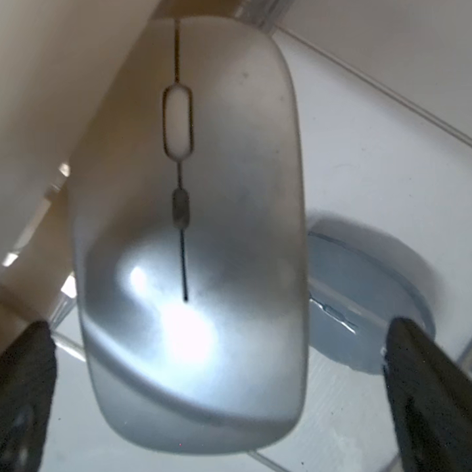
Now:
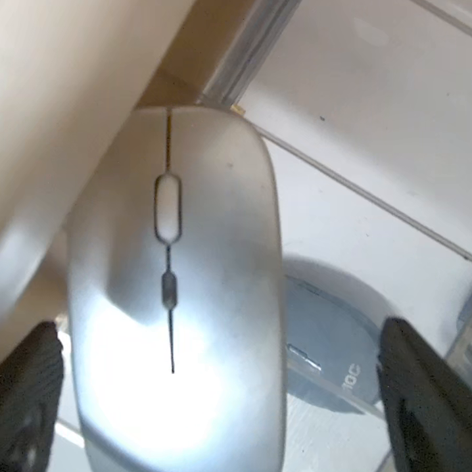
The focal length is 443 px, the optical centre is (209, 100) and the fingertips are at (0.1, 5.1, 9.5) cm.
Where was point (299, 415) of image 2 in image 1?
[324, 373]
